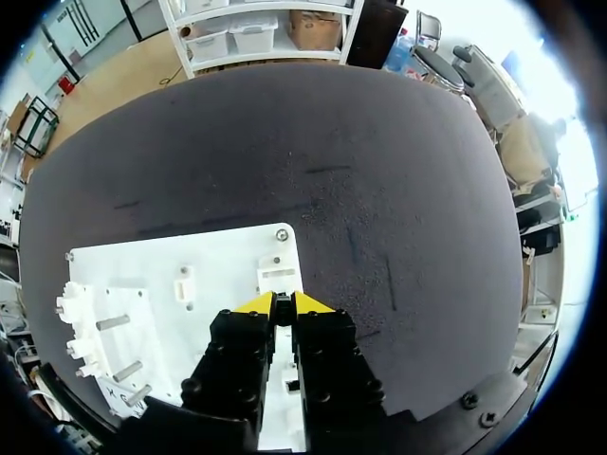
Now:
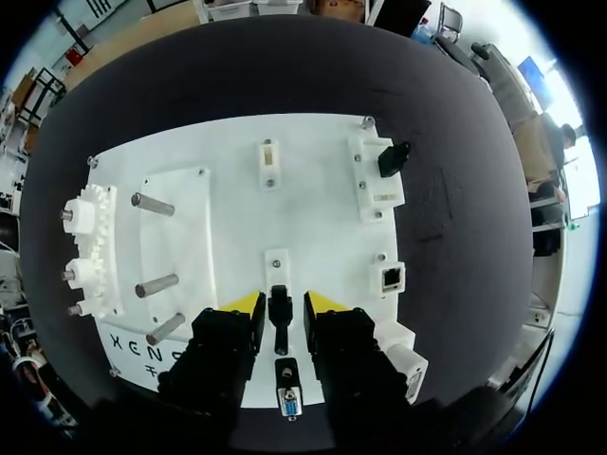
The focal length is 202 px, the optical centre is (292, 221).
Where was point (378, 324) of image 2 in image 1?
[302, 408]
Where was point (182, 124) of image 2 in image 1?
[125, 235]
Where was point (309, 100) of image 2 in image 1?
[226, 205]
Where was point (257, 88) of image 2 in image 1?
[179, 195]
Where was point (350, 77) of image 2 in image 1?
[277, 159]
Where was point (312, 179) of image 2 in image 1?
[224, 303]
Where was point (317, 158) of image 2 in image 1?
[228, 282]
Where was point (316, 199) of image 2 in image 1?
hidden
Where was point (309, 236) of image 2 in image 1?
hidden
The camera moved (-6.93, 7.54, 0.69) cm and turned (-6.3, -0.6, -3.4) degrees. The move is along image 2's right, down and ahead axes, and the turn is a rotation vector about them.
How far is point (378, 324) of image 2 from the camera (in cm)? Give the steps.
Same point in image 1: (302, 408)
Lens distortion: too large to triangulate
Depth ~ 13.6 cm
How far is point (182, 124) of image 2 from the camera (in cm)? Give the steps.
Same point in image 1: (125, 235)
Lens distortion: too large to triangulate
Depth ~ 14.8 cm
